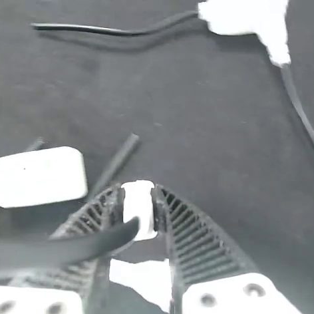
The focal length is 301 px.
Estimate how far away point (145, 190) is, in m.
0.129
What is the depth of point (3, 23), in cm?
23.5
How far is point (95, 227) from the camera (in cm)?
10.5
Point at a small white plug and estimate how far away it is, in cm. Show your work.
Position in the image: (139, 215)
Opposite edges: (123, 211), (153, 210)
Apparent size = √((153 - 123)² + (211 - 210)²) = 30 px
Real size ≈ 1.2 cm
Depth = focal length · real size / apparent size = 301 · 1.2 / 30 = 12.0 cm
